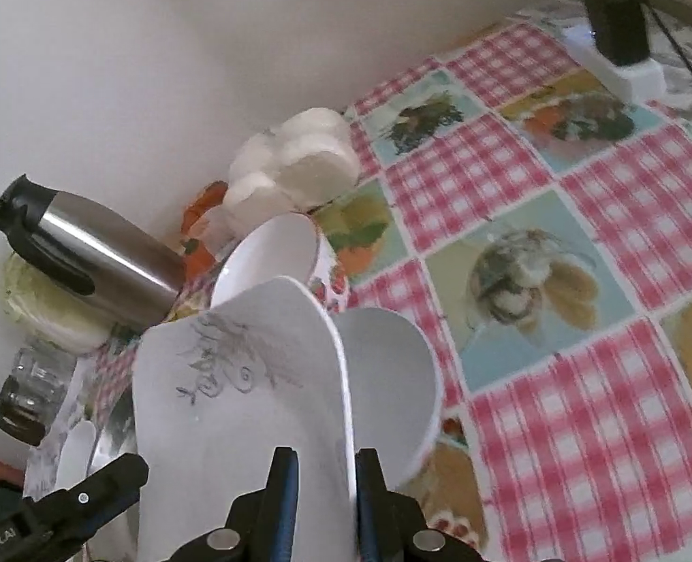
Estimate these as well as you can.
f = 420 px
Depth estimate for the steel flask at pixel <88, 252>, please. 43.3 centimetres.
The red-patterned white bowl at pixel <265, 252> is how far from the camera? 35.3 centimetres.
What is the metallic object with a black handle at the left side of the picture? A steel flask
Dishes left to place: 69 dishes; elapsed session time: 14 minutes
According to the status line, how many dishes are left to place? There are 69 dishes left to place.
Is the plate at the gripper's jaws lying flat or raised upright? The plate is raised upright.
How far from the red-patterned white bowl at pixel <265, 252> is pixel <10, 477>? 168.3 centimetres.
Taking depth into account, what's the distance between the white square plate at pixel <238, 415> and pixel <151, 375>? 6.6 centimetres.
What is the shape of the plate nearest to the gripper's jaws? The plate is square with rounded corners.
